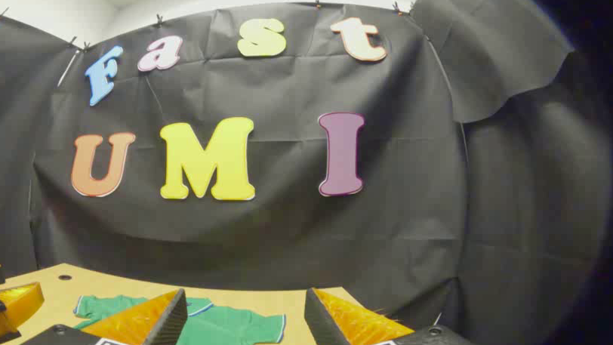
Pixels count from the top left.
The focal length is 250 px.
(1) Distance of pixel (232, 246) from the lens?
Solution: Approx. 28.5 inches.
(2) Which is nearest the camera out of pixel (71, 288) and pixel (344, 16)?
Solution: Pixel (71, 288).
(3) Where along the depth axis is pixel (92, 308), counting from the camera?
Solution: Approx. 13.2 inches.
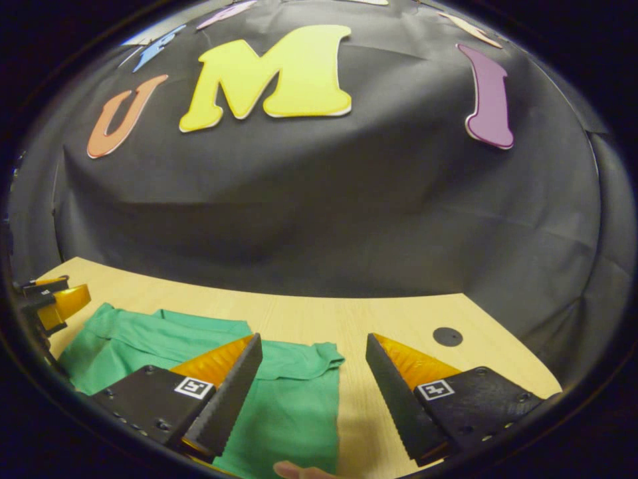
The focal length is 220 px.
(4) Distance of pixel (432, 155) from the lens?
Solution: Approx. 19.4 inches.
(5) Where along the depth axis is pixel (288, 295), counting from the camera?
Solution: Approx. 25.0 inches.
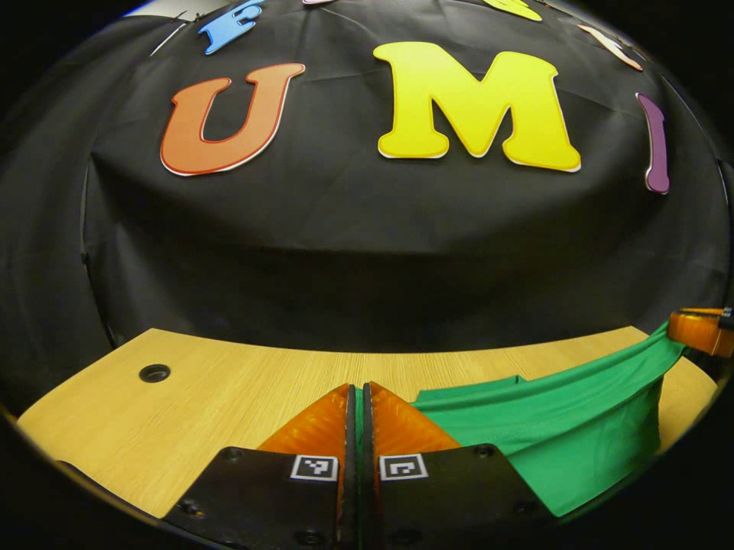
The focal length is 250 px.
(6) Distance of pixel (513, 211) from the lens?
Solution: Approx. 12.3 inches.
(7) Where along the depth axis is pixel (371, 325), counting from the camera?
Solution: Approx. 15.3 inches.
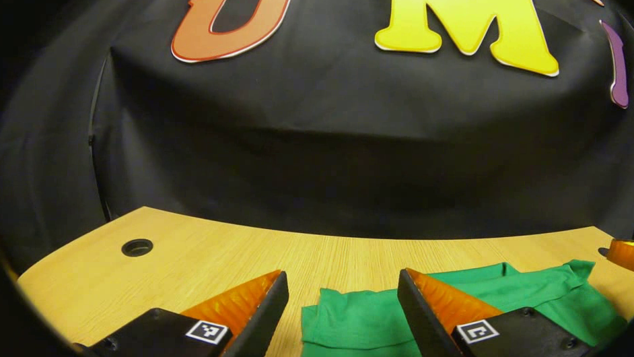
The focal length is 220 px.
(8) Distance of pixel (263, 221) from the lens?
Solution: Approx. 16.3 inches.
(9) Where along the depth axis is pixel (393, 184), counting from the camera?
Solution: Approx. 13.8 inches.
